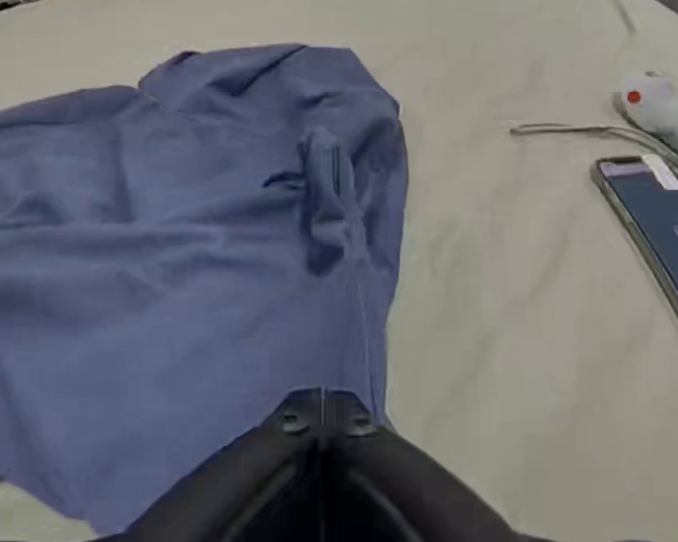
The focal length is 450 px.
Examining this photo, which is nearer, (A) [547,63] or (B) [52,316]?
(B) [52,316]

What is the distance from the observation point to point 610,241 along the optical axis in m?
0.247

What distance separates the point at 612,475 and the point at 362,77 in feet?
0.987

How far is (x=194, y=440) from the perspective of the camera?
0.523 ft

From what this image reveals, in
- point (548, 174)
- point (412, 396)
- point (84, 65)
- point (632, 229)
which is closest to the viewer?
point (412, 396)

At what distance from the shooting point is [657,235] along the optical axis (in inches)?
9.49

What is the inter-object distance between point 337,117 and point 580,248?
0.174m

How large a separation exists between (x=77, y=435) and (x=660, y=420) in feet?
0.832

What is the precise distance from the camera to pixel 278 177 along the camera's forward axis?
0.844ft

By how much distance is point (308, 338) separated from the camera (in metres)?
0.186

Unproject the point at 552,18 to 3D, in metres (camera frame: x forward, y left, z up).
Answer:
(0.478, -0.280, 0.310)

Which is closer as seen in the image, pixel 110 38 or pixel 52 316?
pixel 52 316

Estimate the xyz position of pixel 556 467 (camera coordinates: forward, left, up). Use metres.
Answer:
(0.171, -0.092, -0.086)

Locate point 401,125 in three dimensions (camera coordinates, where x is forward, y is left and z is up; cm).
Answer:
(29.5, -4.3, 9.8)

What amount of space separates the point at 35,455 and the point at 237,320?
0.344 feet

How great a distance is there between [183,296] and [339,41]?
0.347 metres

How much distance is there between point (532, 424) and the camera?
184 mm

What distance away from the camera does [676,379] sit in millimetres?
188

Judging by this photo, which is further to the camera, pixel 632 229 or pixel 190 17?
pixel 190 17

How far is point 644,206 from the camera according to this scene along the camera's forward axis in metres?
0.256

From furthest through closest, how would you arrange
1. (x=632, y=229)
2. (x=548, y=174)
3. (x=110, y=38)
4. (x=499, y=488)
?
(x=110, y=38) > (x=548, y=174) > (x=632, y=229) > (x=499, y=488)

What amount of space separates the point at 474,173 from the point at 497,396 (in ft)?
0.501

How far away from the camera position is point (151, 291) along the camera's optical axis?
0.195m
